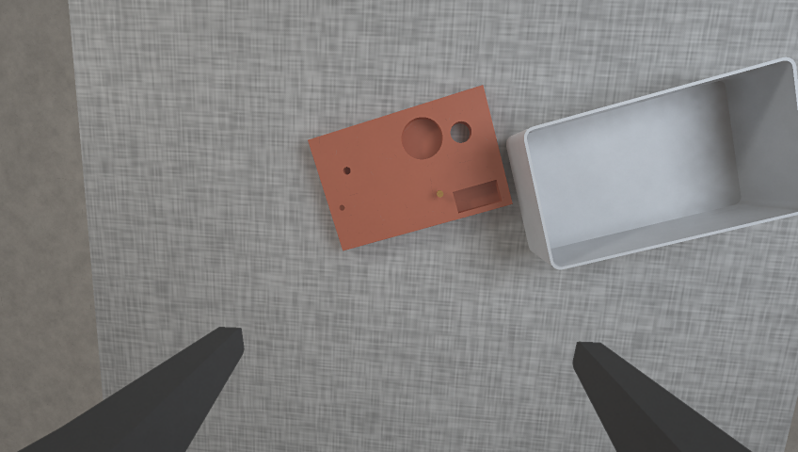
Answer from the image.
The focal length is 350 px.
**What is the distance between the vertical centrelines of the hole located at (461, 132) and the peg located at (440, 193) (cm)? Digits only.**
6.8

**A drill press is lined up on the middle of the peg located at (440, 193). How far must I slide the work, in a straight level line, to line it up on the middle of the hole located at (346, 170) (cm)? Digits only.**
10.5

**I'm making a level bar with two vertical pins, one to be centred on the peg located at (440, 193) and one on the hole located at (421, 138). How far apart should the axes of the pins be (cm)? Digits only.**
6.2

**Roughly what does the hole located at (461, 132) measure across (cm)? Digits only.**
2.2

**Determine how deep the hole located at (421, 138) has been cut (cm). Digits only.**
1.4

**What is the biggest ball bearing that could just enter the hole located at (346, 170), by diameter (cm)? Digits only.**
0.8

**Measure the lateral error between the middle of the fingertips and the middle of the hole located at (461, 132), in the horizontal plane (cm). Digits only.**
10.5

